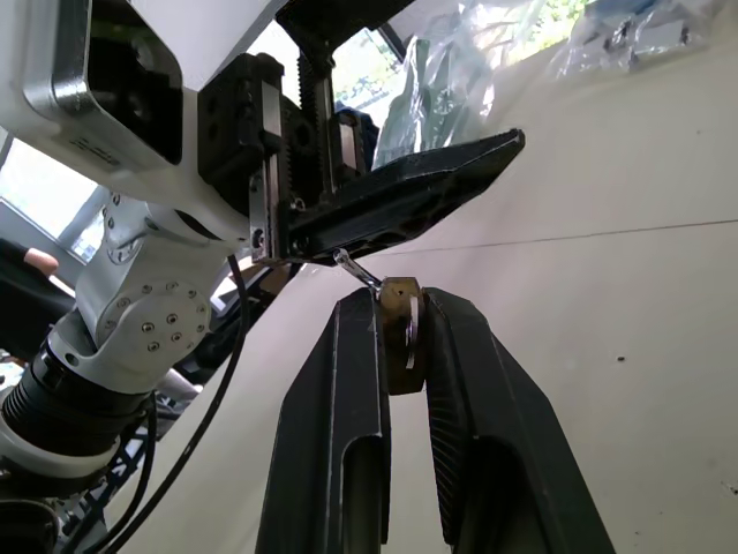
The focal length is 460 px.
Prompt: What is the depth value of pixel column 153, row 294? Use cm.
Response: 20.5

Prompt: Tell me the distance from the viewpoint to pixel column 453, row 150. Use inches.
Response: 4.4

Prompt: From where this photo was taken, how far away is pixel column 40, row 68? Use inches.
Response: 4.1

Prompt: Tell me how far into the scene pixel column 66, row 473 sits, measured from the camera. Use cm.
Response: 21.3

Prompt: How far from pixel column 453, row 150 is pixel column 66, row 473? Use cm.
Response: 22.8

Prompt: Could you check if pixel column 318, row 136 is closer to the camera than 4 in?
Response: No

